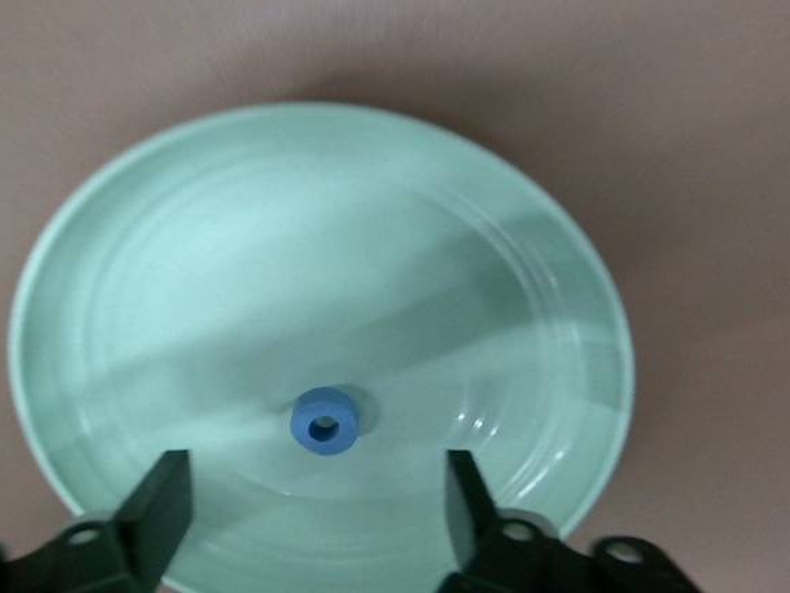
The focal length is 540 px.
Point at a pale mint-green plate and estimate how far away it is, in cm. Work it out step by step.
Location: (253, 235)
Edges: (8, 348), (630, 348)
Size in the image = 630 - 8 = 622 px
Physical size ≈ 18.8 cm
Distance = focal length × physical size / size in the image = 540 × 18.8 / 622 = 16.3 cm
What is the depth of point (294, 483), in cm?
20.9
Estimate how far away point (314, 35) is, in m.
0.15
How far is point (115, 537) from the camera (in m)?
0.11
